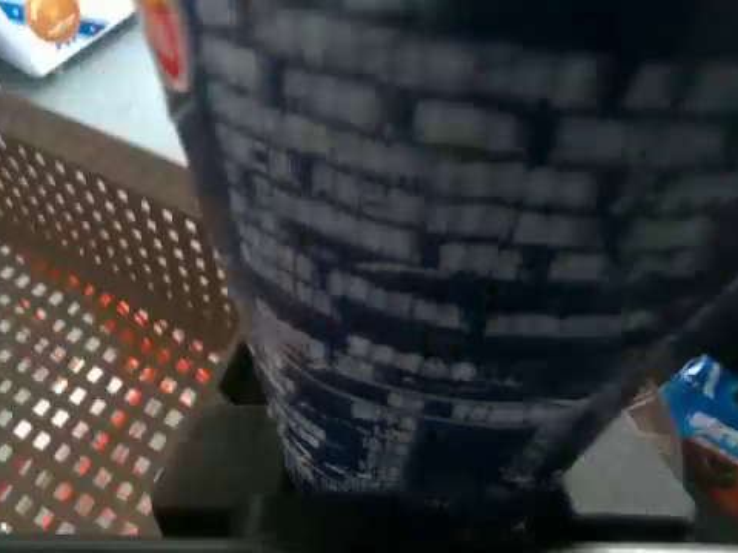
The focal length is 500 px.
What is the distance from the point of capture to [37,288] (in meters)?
0.26

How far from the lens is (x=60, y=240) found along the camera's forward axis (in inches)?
9.81

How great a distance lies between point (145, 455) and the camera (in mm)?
216

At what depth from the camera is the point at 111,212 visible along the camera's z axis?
21.6 cm

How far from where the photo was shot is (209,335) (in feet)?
0.79

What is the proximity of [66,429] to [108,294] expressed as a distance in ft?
0.23

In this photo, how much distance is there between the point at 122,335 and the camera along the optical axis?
9.63 inches

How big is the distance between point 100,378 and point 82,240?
68mm

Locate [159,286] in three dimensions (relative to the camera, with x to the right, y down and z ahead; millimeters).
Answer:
(-100, 5, 235)

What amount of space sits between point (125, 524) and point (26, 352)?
0.10m

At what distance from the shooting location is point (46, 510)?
20.5cm

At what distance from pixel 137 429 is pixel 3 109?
15.7 centimetres

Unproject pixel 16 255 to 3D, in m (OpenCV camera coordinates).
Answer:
(-0.194, -0.011, 0.267)

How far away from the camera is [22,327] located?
0.805 feet

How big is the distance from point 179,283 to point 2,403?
103mm

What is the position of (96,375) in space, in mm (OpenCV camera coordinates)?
(-131, 48, 234)

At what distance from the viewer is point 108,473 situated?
0.697 feet

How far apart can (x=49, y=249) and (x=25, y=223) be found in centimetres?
1.8
